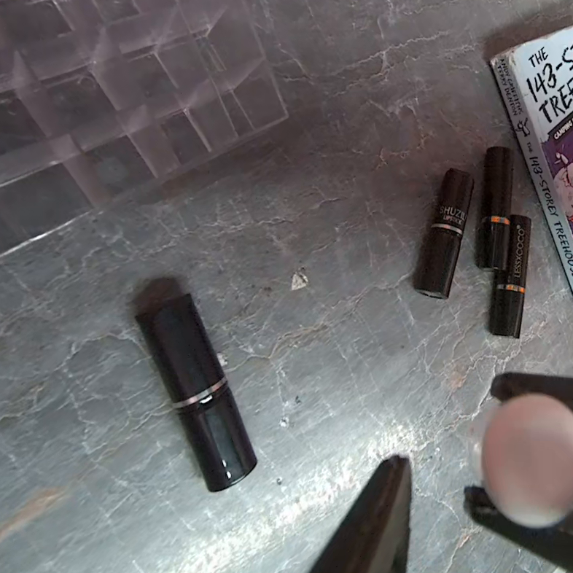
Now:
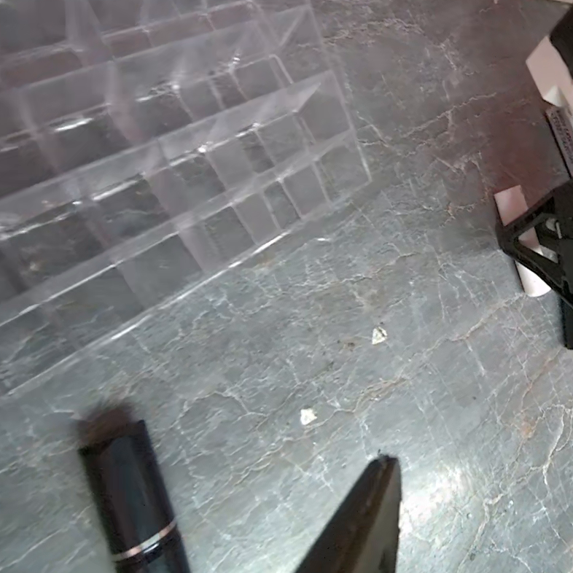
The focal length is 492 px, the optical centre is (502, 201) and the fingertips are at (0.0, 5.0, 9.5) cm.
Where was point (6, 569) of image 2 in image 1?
out of view
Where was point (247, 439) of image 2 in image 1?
[146, 384]
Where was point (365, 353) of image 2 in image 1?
[284, 298]
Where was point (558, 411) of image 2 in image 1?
[489, 362]
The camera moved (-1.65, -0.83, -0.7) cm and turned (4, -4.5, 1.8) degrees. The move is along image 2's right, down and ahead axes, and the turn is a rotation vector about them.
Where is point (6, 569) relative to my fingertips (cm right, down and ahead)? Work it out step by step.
In image 1: out of view, so can't triangulate
Depth by eye ≈ 16.4 cm
Right of the camera ≈ -16.6 cm
Down from the camera ≈ 11.5 cm
From the fingertips = (right, down, depth) - fingertips = (-16.6, 11.5, 16.4) - (0.0, 5.0, 9.5) = (-16.6, 6.5, 6.9) cm
Would the fingertips close on that exact spot? no
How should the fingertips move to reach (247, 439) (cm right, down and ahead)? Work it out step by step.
In image 1: (146, 384)
Lens distortion: small
Without the rotation = (146, 384) rotated by (-4, 4.5, -1.8) degrees = (199, 424)
Shift in x = 199 - 247 = -48 px
Pixels from centre = 199 - 502 = -303 px
Depth = (focal length * move right - pixels from centre * move ahead) / shift = (492 * (-1.65) - (-303) * (-0.7)) / (-48) = (-811.8 - 212.1) / (-48) = -1023.9 / (-48) = 21.3 cm
Right of the camera ≈ -11.1 cm
Down from the camera ≈ 9.6 cm
From the fingertips = (right, down, depth) - fingertips = (-11.1, 9.6, 21.3) - (0.0, 5.0, 9.5) = (-11.1, 4.6, 11.8) cm
Would the fingertips close on that exact spot? no
